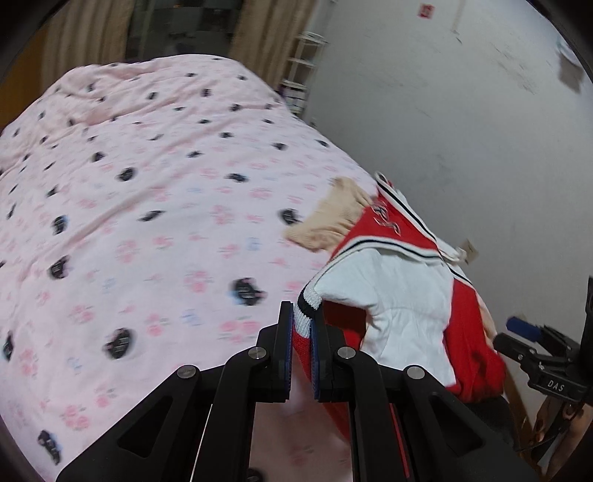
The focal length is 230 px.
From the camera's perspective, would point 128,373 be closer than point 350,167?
Yes

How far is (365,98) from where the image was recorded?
1180 mm

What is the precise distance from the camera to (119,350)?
133 millimetres

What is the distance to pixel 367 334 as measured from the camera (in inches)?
6.12

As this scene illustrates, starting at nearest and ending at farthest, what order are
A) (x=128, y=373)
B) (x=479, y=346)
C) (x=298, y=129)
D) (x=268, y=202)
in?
(x=128, y=373), (x=479, y=346), (x=268, y=202), (x=298, y=129)

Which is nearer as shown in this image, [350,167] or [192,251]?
[192,251]

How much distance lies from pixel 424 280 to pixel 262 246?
185mm

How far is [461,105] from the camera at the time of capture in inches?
27.63

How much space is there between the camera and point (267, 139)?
44.8 cm

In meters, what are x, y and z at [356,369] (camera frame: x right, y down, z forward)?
(0.020, 0.040, 0.068)

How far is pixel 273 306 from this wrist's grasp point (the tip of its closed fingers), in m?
0.082

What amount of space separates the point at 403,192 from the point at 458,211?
348mm

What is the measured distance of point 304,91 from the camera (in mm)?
1600

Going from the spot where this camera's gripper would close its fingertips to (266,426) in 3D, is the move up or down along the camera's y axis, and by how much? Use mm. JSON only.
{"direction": "down", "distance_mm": 98}

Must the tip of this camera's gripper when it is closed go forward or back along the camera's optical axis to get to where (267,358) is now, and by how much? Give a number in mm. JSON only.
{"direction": "back", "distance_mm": 57}

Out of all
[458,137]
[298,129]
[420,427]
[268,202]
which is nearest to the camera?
[420,427]

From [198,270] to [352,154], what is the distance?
1.459m

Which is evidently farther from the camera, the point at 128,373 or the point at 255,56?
the point at 255,56

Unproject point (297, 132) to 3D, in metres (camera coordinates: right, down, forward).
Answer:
(0.000, -0.294, 0.514)

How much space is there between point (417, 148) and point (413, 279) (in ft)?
3.623

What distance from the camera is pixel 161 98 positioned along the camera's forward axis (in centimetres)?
45.8

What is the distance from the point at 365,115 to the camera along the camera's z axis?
122.8 cm

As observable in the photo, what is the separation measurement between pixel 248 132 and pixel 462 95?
103.4 cm

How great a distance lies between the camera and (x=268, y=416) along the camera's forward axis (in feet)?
0.458

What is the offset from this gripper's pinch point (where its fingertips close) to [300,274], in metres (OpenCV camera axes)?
(0.003, -0.010, 0.112)

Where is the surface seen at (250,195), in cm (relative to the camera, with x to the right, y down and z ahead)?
(-6.7, -7.9, 31.4)

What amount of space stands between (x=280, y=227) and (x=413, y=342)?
0.202 meters
